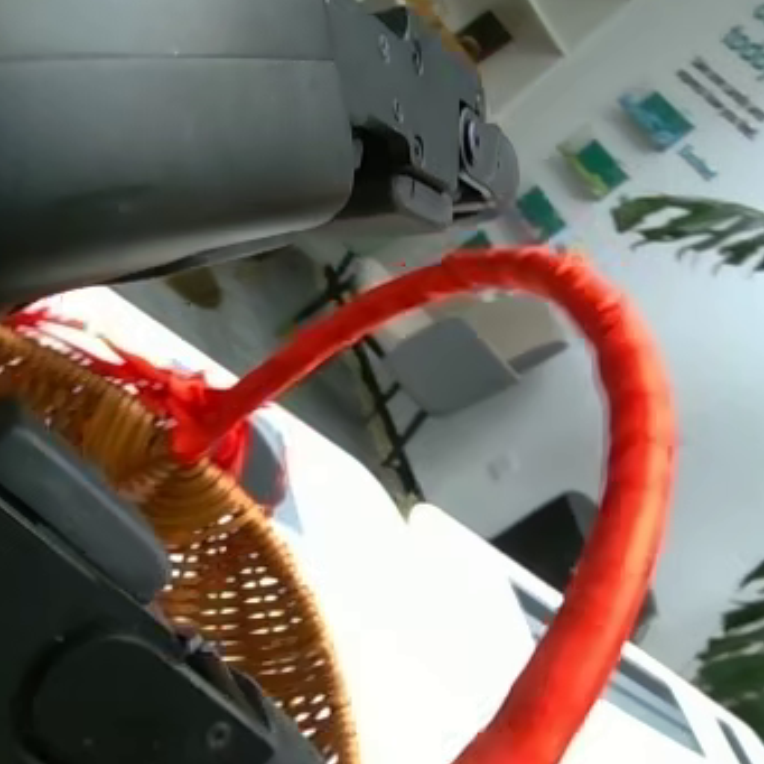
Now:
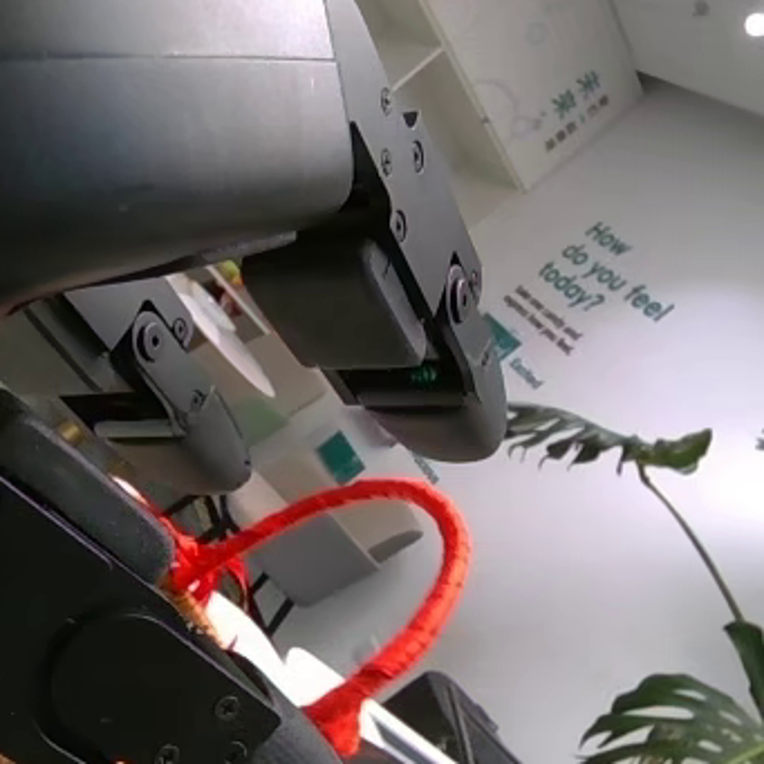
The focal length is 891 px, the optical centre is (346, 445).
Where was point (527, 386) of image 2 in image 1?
[699, 178]
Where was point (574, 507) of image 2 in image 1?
[753, 321]
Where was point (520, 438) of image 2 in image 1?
[693, 239]
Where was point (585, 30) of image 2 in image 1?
out of view
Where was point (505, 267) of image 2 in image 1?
[680, 34]
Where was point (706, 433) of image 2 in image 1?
out of view
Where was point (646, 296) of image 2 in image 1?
out of view
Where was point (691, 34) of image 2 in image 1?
out of view
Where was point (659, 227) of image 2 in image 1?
out of view
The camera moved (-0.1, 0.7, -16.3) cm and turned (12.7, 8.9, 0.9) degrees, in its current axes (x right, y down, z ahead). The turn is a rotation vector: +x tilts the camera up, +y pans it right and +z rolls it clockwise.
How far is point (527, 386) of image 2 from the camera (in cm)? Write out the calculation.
Match in image 1: (699, 178)
Lens distortion: small
Without the rotation = (699, 178) rotated by (-12.7, -8.9, -0.9) degrees = (534, 387)
Parallax in x = 534 − 527 = 7 px, too small to triangulate
Depth by eye ≈ 338.4 cm
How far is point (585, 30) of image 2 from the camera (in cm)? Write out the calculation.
Match in image 1: out of view, so can't triangulate
Depth by eye ≈ 369.8 cm
